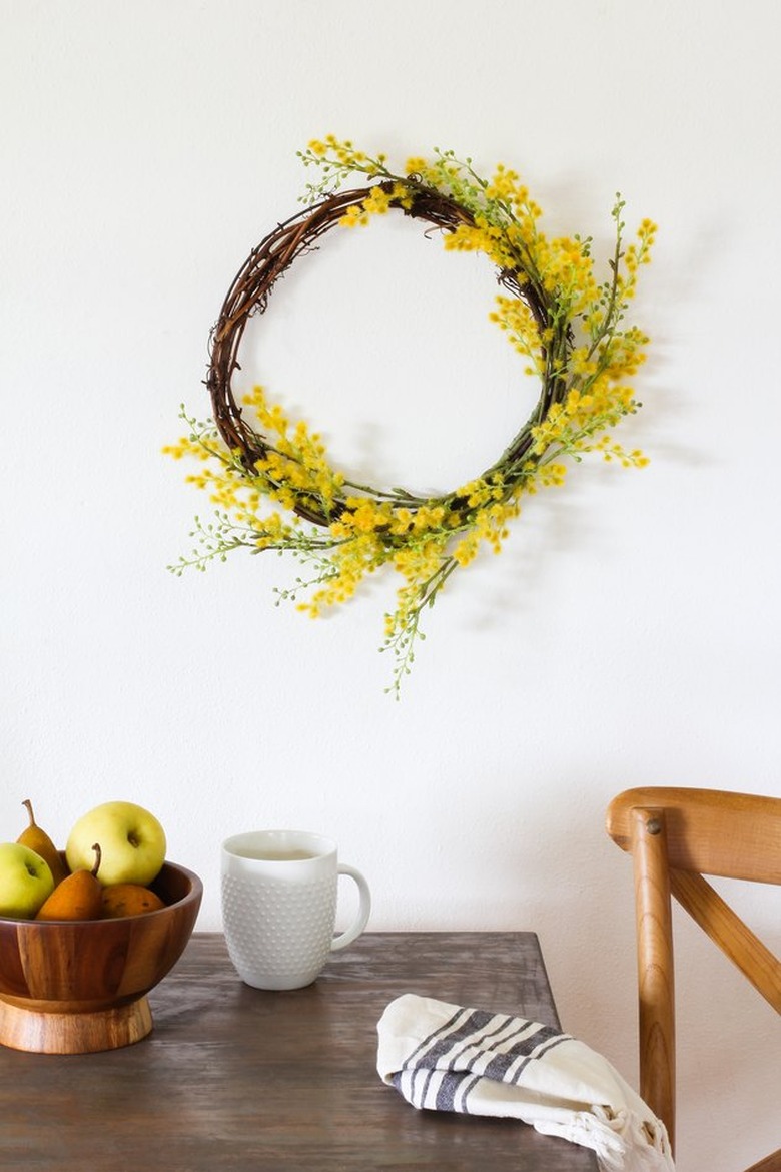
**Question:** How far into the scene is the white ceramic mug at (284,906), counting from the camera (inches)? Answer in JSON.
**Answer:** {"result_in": 51.0}

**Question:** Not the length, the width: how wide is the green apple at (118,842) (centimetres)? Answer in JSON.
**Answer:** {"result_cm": 6.6}

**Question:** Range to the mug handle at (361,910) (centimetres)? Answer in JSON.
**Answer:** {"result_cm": 135.5}

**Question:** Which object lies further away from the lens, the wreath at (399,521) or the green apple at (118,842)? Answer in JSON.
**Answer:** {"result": "wreath"}

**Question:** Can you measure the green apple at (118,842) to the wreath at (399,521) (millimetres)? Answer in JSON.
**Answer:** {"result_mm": 355}

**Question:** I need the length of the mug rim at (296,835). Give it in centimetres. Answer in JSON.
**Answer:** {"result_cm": 8.6}

